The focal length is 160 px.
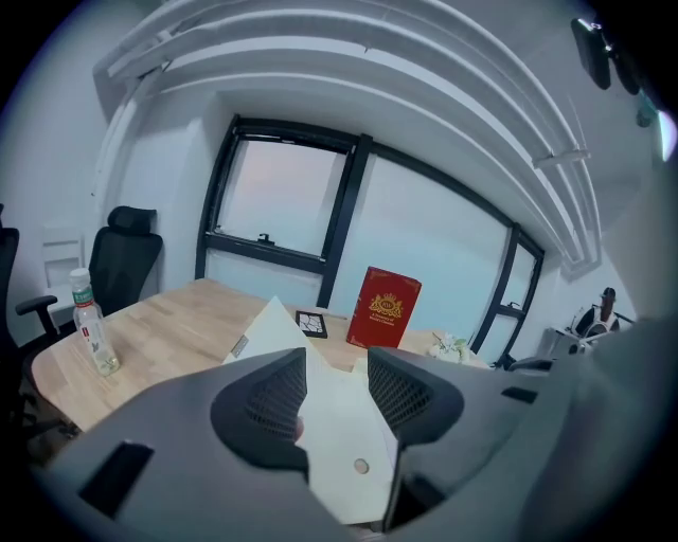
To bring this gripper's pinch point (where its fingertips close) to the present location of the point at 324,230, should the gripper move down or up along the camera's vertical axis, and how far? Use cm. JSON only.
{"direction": "up", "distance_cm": 32.1}

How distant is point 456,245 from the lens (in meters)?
1.121

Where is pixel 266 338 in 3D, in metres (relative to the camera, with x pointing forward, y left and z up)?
(0.216, 0.105, -0.098)

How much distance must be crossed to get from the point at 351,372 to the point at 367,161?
46.23 inches

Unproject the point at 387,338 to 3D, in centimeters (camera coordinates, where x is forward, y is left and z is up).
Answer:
(49.3, -16.3, -21.9)

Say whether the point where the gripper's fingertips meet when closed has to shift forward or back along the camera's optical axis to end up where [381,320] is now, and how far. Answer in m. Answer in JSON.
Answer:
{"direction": "forward", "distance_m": 0.384}

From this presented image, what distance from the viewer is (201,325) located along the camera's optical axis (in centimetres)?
37.9

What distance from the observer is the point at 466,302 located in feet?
4.069

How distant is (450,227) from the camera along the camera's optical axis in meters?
1.088

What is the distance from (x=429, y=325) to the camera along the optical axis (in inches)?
48.88

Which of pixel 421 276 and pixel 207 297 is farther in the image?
pixel 421 276

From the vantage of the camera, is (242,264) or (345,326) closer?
(345,326)

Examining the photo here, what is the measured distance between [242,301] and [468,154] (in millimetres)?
1454

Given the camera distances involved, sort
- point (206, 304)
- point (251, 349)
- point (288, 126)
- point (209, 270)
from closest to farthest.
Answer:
point (251, 349)
point (206, 304)
point (288, 126)
point (209, 270)

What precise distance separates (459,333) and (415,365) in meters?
1.799

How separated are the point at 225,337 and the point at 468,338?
6.659 ft

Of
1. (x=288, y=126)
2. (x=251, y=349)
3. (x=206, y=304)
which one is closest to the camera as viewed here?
(x=251, y=349)

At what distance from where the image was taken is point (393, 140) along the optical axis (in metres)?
0.818

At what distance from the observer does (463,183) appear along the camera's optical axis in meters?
0.985

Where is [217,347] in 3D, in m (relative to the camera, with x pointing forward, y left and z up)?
(0.330, 0.305, -0.194)

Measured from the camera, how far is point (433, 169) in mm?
950

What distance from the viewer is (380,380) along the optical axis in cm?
9.6

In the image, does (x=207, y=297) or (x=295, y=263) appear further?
(x=295, y=263)

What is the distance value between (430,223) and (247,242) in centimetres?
128.7

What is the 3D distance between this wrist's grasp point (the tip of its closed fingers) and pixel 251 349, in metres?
0.141

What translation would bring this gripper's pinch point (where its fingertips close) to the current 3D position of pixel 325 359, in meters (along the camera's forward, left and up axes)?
(0.308, 0.041, -0.194)

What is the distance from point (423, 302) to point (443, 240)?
51.1cm
